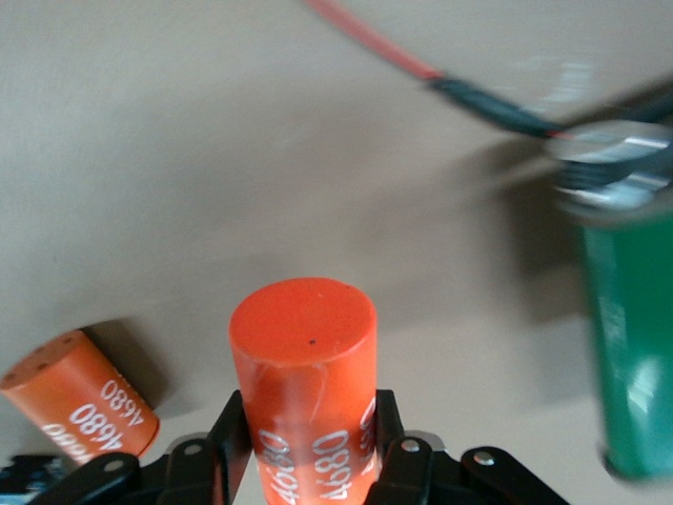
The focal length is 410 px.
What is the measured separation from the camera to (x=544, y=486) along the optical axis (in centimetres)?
9.6

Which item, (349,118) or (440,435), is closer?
(349,118)

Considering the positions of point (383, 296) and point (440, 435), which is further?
point (440, 435)

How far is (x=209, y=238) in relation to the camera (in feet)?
0.699

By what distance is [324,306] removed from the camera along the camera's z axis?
0.131 metres

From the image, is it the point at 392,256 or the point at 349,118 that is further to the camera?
the point at 392,256

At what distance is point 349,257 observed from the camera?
21.8 centimetres

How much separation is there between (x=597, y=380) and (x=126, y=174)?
0.793ft

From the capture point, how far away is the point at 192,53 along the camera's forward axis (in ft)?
0.563

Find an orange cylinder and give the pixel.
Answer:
[305, 390]

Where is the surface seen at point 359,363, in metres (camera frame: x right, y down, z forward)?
(0.006, 0.031, 0.117)

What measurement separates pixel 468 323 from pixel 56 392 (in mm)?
230

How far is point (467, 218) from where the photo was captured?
208 mm

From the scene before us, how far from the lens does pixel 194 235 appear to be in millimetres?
212

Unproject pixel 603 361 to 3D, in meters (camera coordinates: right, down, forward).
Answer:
(0.114, 0.045, 0.174)

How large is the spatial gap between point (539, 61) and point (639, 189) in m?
0.075

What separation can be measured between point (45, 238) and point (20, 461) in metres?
0.193

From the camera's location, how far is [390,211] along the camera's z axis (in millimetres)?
206
